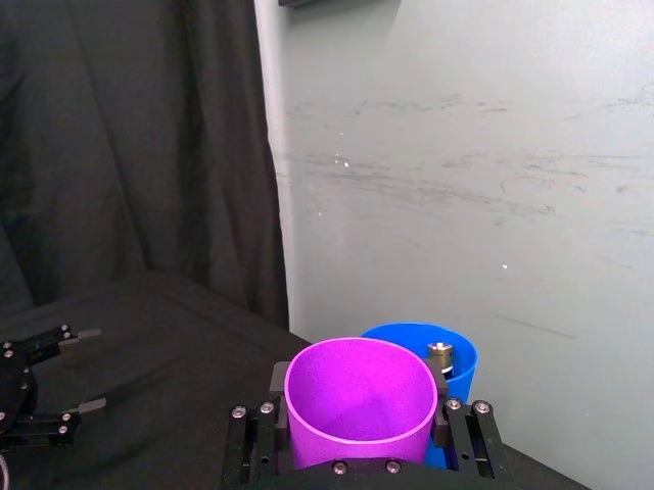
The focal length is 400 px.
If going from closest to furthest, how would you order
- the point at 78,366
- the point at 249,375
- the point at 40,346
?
the point at 40,346 → the point at 249,375 → the point at 78,366

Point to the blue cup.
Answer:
[463,359]

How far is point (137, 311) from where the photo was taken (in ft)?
2.165

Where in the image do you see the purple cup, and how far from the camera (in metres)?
(358,404), 0.160 metres

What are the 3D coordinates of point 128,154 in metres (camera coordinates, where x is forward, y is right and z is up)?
(0.739, -0.365, 0.168)

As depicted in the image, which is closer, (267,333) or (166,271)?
(267,333)

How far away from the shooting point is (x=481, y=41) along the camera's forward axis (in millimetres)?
550

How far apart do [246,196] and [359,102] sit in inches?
12.59

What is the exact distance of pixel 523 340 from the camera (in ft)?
2.100

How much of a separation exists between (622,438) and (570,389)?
0.287 ft

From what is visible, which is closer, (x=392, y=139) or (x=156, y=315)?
(x=156, y=315)

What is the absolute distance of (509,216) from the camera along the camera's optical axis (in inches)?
23.48

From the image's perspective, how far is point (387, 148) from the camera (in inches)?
27.92

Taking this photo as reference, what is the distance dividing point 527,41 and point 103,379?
2.255ft

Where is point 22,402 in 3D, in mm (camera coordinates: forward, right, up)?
(302, -229, -119)

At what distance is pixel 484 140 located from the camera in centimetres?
58.8

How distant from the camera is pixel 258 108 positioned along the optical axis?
2.757 feet

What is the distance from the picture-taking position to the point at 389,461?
0.102 meters

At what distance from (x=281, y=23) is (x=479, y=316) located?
0.670 metres
